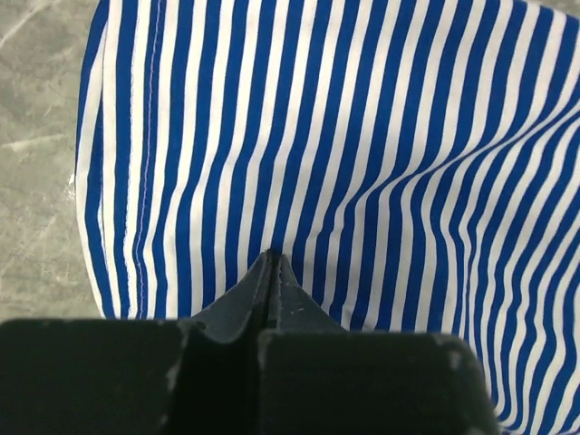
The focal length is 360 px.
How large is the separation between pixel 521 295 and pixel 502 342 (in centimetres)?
2.4

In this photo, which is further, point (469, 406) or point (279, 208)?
point (279, 208)

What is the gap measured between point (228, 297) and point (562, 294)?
0.155m

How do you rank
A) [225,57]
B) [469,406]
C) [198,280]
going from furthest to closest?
[198,280]
[225,57]
[469,406]

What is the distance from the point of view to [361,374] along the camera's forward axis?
3.1 centimetres

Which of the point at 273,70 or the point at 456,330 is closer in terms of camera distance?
the point at 273,70

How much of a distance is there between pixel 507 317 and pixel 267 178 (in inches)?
5.03

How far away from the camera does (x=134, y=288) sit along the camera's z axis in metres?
0.153

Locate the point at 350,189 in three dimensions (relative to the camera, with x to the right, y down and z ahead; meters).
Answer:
(0.026, -0.012, 0.147)

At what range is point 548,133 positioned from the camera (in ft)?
0.469

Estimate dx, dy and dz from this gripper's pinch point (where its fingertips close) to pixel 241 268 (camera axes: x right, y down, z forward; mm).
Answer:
(-14, 3, 4)

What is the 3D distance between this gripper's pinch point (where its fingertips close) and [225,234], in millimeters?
24

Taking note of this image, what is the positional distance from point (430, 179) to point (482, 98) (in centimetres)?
3.8

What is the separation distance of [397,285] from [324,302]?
0.033 metres

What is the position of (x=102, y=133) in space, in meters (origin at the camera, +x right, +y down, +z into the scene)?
(-0.073, -0.034, 0.138)

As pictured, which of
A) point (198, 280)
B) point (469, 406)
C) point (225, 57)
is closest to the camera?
point (469, 406)

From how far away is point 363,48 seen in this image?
0.442 feet

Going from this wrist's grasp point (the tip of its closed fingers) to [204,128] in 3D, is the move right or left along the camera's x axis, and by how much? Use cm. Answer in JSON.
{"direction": "left", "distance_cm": 2.7}

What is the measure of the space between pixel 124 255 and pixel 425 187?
0.425ft

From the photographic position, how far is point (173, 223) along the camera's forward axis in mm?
147

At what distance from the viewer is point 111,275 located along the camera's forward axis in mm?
151

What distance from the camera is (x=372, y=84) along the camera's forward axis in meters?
0.138

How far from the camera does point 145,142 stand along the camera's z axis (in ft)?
0.458

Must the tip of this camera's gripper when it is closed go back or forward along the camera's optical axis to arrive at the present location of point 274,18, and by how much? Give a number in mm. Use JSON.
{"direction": "back", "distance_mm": 18}

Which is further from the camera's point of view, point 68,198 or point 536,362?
point 536,362

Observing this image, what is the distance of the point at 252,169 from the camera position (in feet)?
0.472

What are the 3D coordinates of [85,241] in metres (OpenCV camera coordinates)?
(-0.085, 0.009, 0.148)
